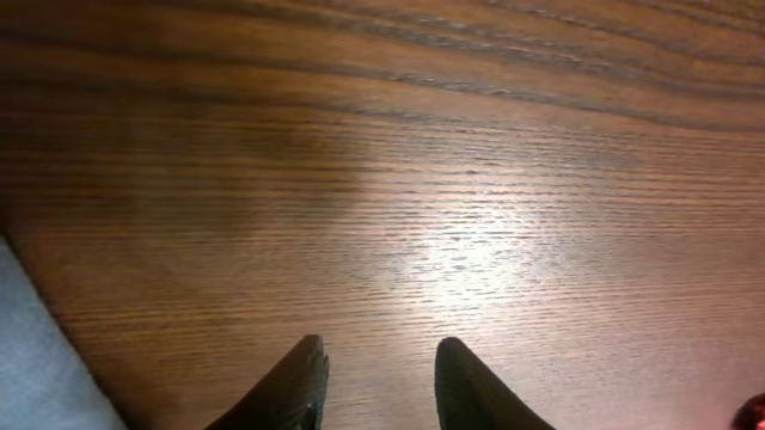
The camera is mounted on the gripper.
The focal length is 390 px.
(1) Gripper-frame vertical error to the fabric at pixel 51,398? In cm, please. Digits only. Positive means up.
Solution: -2.7
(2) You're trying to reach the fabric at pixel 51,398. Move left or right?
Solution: left
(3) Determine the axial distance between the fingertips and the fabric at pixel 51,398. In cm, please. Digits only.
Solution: 0.9
